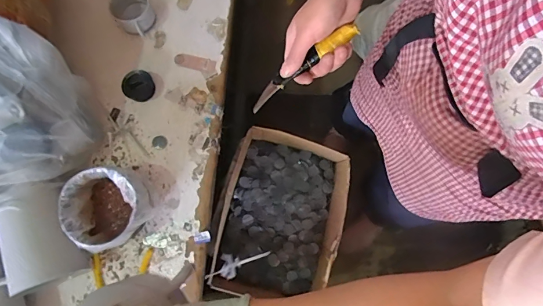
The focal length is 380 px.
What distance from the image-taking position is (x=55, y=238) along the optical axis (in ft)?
2.362

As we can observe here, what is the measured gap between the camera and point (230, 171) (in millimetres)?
1186

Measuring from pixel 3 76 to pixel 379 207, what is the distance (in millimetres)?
1042

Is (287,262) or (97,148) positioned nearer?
(97,148)

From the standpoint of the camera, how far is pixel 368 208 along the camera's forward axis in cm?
124.0

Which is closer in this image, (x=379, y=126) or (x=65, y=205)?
(x=65, y=205)

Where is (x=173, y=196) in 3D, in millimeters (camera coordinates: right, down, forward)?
(-213, 94, 836)

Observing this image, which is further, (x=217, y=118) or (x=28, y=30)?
(x=217, y=118)

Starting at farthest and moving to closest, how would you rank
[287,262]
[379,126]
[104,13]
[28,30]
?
[287,262]
[104,13]
[379,126]
[28,30]

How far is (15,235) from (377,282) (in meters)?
0.655

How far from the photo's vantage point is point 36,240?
70.2cm

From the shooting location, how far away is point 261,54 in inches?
61.88

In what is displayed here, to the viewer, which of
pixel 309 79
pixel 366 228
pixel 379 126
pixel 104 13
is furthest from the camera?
pixel 366 228

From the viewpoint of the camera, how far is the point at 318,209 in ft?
3.607

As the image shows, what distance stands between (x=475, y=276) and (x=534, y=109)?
16.5cm

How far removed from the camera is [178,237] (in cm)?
81.7

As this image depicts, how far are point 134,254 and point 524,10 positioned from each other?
798 millimetres

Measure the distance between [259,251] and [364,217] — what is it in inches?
14.91

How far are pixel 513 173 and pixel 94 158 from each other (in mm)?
787

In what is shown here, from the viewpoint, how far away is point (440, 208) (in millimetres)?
732

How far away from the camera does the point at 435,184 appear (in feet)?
2.238

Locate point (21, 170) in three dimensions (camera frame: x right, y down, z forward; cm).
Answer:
(-46.6, 3.2, 72.5)

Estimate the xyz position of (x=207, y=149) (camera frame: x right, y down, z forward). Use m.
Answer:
(-0.143, -0.008, 0.858)
